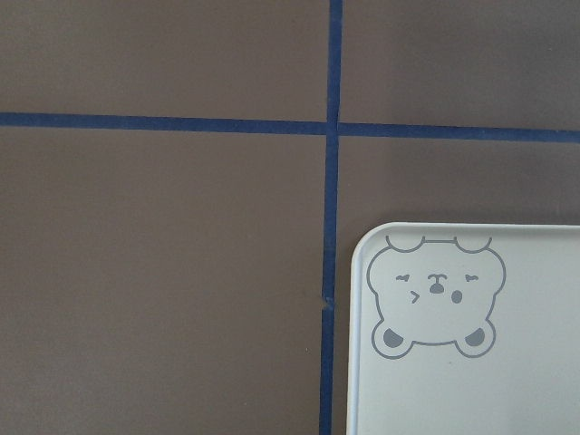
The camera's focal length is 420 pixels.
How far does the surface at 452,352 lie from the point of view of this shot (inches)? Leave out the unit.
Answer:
13
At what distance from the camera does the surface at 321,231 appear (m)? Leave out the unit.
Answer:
0.33
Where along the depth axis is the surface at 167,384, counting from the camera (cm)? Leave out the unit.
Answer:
33
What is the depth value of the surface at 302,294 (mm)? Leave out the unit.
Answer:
330
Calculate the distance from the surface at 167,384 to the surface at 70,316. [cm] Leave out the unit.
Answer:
9
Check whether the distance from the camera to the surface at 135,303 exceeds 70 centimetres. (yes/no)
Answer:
no
